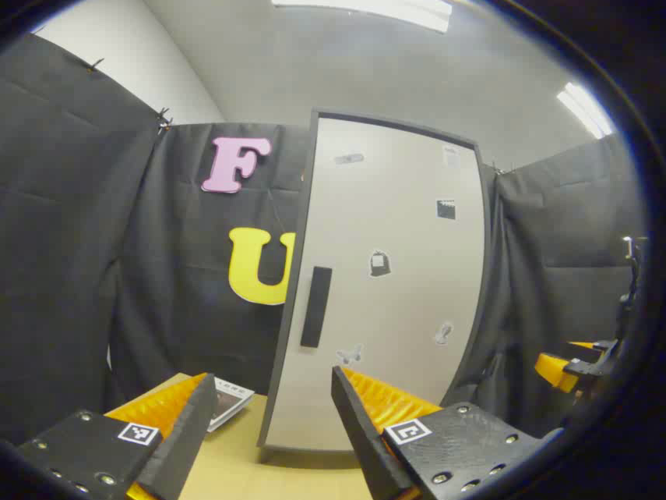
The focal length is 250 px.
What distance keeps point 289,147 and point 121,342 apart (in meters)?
1.361

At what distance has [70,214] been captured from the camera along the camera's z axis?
539 millimetres

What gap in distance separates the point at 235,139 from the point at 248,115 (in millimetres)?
1972

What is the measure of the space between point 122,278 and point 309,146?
1.039 meters

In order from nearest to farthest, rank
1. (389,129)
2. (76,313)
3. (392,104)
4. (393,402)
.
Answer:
(393,402), (389,129), (76,313), (392,104)

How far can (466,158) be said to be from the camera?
48.3 centimetres

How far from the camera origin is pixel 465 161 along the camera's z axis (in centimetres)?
48.2

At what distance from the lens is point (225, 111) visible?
7.897ft

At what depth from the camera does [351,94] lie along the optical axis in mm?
2111

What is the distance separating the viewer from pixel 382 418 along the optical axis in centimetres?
8.6

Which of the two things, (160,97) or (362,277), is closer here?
(362,277)

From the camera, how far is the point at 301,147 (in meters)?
1.124

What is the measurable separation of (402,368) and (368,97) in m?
2.663

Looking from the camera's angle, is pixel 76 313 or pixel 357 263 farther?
pixel 76 313

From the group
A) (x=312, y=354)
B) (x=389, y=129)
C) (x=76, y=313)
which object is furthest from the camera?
(x=76, y=313)

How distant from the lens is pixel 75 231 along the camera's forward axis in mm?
567

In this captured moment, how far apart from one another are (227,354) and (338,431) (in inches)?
26.02

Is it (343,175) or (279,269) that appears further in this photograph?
(279,269)

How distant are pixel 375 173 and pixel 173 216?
3.051 ft

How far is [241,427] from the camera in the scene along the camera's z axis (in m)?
0.571

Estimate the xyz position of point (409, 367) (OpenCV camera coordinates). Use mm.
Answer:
(163, 251, 423)

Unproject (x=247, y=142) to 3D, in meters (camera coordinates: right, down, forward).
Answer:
(-0.394, -0.613, 1.075)

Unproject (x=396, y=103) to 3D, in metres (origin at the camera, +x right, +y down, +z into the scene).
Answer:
(0.777, -1.719, 2.150)
